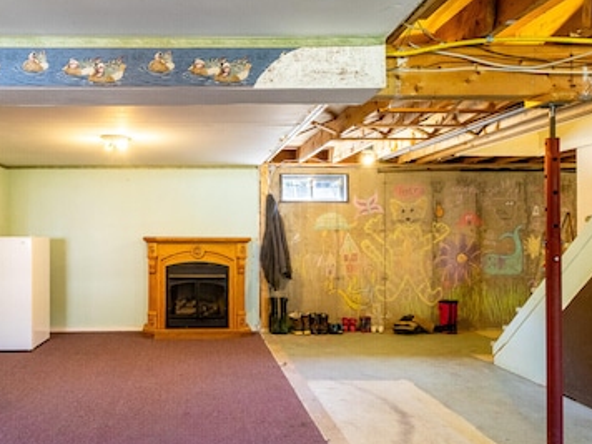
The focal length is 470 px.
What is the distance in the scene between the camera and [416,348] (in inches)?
224

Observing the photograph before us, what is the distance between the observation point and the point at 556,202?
2.68 meters

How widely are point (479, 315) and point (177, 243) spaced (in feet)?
14.2

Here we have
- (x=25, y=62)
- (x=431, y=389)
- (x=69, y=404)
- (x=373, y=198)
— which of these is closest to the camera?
(x=25, y=62)

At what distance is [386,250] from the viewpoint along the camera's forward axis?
6.86 meters

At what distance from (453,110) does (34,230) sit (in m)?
4.94

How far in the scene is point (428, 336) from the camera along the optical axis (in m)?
6.44

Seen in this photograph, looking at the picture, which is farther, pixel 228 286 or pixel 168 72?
pixel 228 286

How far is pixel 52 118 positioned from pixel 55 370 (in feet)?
7.62

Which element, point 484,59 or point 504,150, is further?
point 504,150

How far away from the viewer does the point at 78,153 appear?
15.8 feet

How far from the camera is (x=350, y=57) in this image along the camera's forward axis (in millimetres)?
2229

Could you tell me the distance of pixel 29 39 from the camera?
6.26 feet

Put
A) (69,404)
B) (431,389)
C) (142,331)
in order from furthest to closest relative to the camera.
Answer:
(142,331)
(431,389)
(69,404)

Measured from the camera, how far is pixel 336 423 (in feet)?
10.6

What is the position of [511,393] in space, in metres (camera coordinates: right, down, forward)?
(1.69, 1.41, 4.16)

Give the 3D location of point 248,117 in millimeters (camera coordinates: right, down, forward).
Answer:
(-387, -788, 3600)

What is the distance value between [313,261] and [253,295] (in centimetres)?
97

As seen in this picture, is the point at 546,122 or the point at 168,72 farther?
the point at 546,122

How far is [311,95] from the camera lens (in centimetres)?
232

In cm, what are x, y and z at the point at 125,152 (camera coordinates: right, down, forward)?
(-185, -75, 482)

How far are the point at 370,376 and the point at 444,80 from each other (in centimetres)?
283

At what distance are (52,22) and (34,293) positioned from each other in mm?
3792
